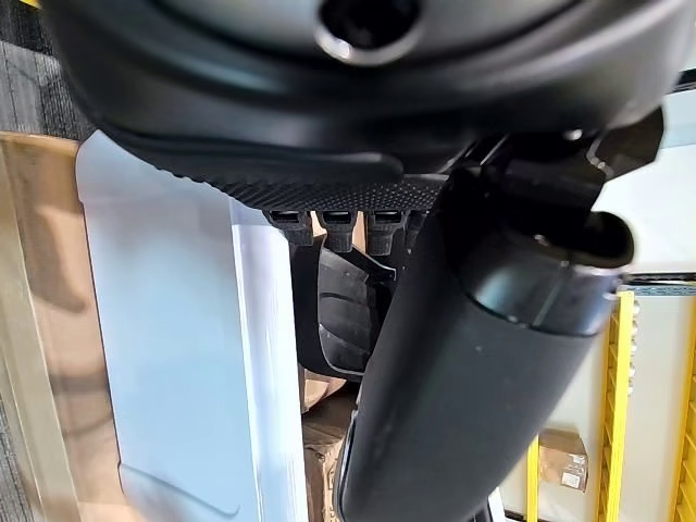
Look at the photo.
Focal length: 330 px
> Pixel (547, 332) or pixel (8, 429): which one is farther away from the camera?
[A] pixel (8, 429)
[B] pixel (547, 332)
A
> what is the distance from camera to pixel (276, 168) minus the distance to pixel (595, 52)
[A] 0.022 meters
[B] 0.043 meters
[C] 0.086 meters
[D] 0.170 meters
A
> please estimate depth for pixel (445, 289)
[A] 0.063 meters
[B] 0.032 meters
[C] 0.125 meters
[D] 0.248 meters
A
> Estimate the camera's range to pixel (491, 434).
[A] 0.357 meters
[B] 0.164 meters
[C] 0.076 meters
C
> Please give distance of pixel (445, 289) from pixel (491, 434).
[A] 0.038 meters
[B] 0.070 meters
A
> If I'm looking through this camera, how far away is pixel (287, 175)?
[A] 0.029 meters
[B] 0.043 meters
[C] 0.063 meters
C
